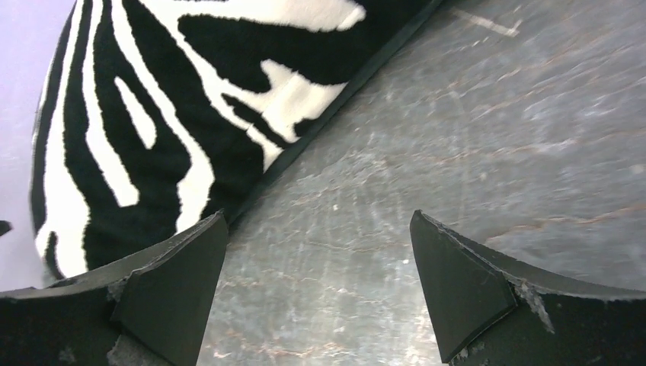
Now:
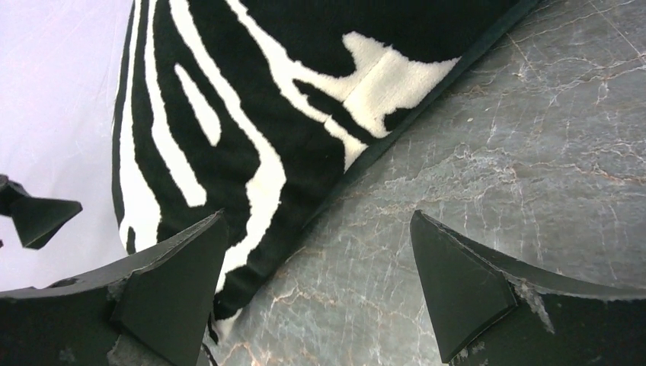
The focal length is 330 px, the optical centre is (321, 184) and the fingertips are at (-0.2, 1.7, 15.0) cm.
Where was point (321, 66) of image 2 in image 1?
[244, 84]
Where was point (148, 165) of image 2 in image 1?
[78, 168]
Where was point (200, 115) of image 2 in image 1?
[137, 121]
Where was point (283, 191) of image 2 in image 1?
[212, 189]
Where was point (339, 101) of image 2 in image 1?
[258, 112]
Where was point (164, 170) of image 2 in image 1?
[96, 172]
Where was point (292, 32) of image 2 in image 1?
[221, 57]
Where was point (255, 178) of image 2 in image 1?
[186, 178]
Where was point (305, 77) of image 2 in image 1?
[231, 92]
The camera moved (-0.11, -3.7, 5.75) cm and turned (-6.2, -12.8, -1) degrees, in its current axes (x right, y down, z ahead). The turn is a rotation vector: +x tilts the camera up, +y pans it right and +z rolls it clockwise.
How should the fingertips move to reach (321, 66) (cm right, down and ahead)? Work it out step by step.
In image 1: (244, 84)
Lens distortion: small
With the camera's turn undone = (244, 84) rotated by (6.2, 12.8, 1) degrees = (320, 46)
Shift in y = 46 - 66 = -20 px
Pixels from centre = 46 - 184 = -138 px
Depth = (focal length * move down - pixels from centre * move ahead) / shift = (330 * (-3.7) - (-138) * 5.75) / (-20) = (-1221 - (-793.5)) / (-20) = -427.5 / (-20) = 21.4 cm
Right of the camera = (x - centre x) * depth / focal length = (321 - 321) * 21.4 / 330 = 0.0 cm
Down from the camera = (y - centre y) * depth / focal length = (66 - 184) * 21.4 / 330 = -7.7 cm
From the fingertips = (right, down, depth) - fingertips = (0.0, -7.7, 21.4) - (-0.2, 1.7, 15.0) = (0.2, -9.4, 6.4) cm
Would closing now pinch that exact spot? no
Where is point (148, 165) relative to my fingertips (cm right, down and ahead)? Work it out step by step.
In image 1: (78, 168)
Lens distortion: small
With the camera's turn undone = (78, 168) rotated by (6.2, 12.8, 1) degrees = (176, 133)
Shift in y = 133 - 165 = -32 px
Pixels from centre = 133 - 184 = -51 px
Depth = (focal length * move down - pixels from centre * move ahead) / shift = (330 * (-3.7) - (-51) * 5.75) / (-32) = (-1221 - (-293.25)) / (-32) = -927.75 / (-32) = 29.0 cm
Right of the camera = (x - centre x) * depth / focal length = (148 - 321) * 29.0 / 330 = -15.2 cm
Down from the camera = (y - centre y) * depth / focal length = (165 - 184) * 29.0 / 330 = -1.7 cm
From the fingertips = (right, down, depth) - fingertips = (-15.2, -1.7, 29.0) - (-0.2, 1.7, 15.0) = (-15.0, -3.4, 14.0) cm
Would closing now pinch that exact spot? no
